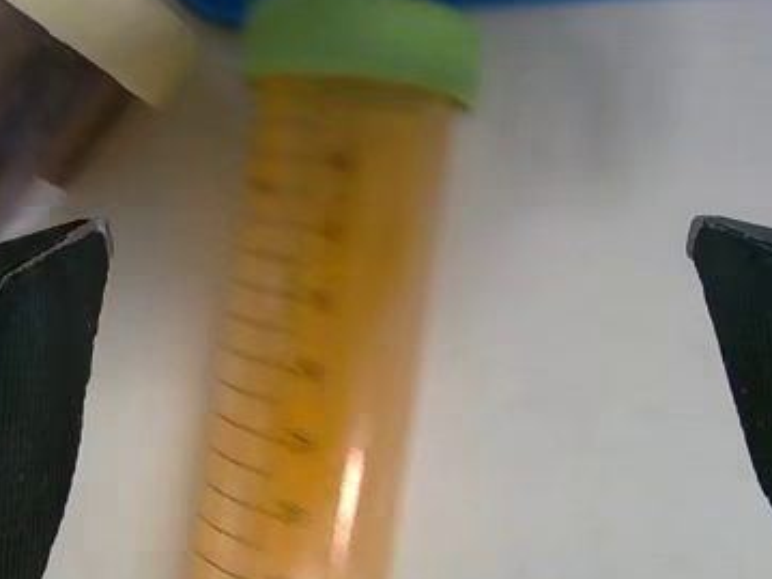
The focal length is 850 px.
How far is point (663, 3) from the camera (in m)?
0.138
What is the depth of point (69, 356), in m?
0.088
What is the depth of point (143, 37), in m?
0.119
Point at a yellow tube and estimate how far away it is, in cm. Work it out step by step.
Location: (289, 560)
Opposite edges: (222, 334), (415, 362)
Size in the image = sqrt((415 - 222)^2 + (362 - 334)^2) = 195 px
Real size ≈ 2.9 cm
Distance from the camera = focal length * real size / size in the image = 850 * 2.9 / 195 = 12.6 cm
